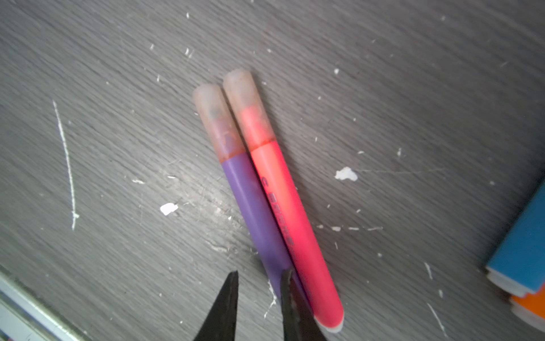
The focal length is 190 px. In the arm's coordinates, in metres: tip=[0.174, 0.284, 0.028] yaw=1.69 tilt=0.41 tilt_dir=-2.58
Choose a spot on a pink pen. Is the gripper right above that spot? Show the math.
Pink pen: pixel (291, 212)
Going straight down, the gripper lands at: (261, 271)
Gap right in the image ≈ 0.016 m
Gap up in the image ≈ 0.031 m
Image right, in the arm's axes = (cos(yaw), sin(yaw)) = (cos(1.69), sin(1.69)) = (-0.119, 0.993)
Image up, in the arm's axes = (-sin(yaw), cos(yaw)) = (-0.993, -0.119)
Move = gap right * image right + gap up * image up = 0.016 * (-0.119, 0.993) + 0.031 * (-0.993, -0.119) = (-0.033, 0.012) m
Goal = tip + move = (0.174, 0.284) + (-0.033, 0.012) = (0.141, 0.296) m
Distance to move = sqrt((-0.033)^2 + 0.012^2) = 0.035 m
Lined up (within 0.02 m)? 0.035 >= 0.02, so no
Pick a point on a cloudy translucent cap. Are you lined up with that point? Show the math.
Cloudy translucent cap: pixel (218, 118)
Going straight down, the gripper lands at: (261, 271)
Gap right in the image ≈ -0.021 m
Gap up in the image ≈ 0.075 m
Image right, in the arm's axes = (cos(yaw), sin(yaw)) = (cos(1.69), sin(1.69)) = (-0.119, 0.993)
Image up, in the arm's axes = (-sin(yaw), cos(yaw)) = (-0.993, -0.119)
Move = gap right * image right + gap up * image up = -0.021 * (-0.119, 0.993) + 0.075 * (-0.993, -0.119) = (-0.072, -0.030) m
Goal = tip + move = (0.174, 0.284) + (-0.072, -0.030) = (0.102, 0.254) m
Distance to move = sqrt((-0.072)^2 + (-0.030)^2) = 0.078 m
Lined up (within 0.02 m)? 0.078 >= 0.02, so no
